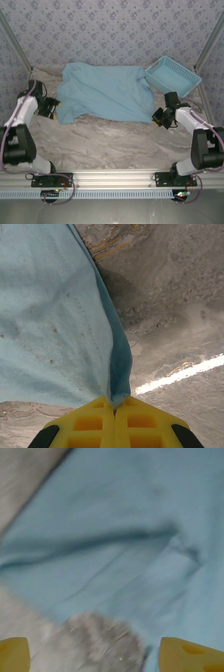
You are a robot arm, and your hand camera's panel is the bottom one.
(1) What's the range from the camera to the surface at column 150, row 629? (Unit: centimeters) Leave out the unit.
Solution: 27.2
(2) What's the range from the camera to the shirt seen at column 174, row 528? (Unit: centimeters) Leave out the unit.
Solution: 21.7
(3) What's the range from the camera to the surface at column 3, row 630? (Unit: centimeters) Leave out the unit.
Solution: 19.2
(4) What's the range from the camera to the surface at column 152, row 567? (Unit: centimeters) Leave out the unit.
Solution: 22.9
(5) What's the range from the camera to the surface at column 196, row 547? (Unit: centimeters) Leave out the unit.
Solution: 24.1
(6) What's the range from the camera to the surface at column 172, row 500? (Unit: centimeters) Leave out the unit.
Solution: 20.2
